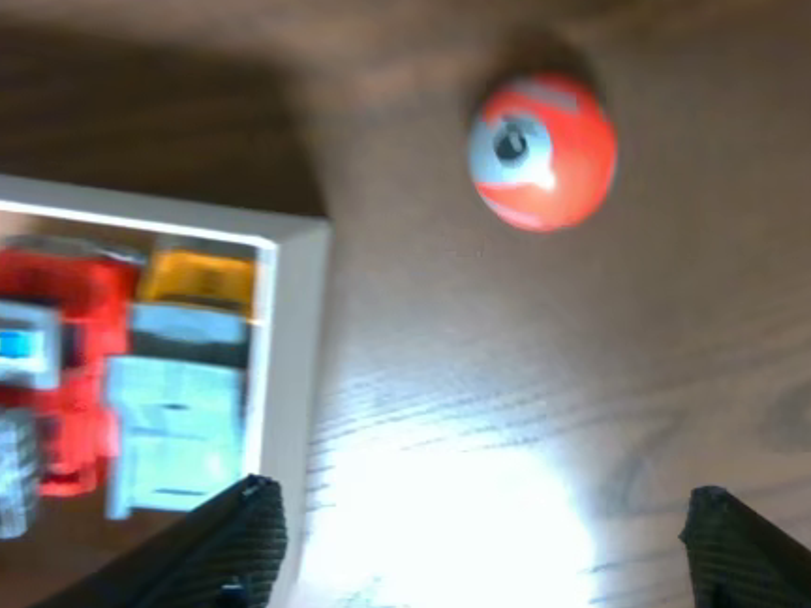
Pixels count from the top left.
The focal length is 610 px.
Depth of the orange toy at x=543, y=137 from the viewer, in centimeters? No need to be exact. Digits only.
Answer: 22
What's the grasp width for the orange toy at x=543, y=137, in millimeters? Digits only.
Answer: 55
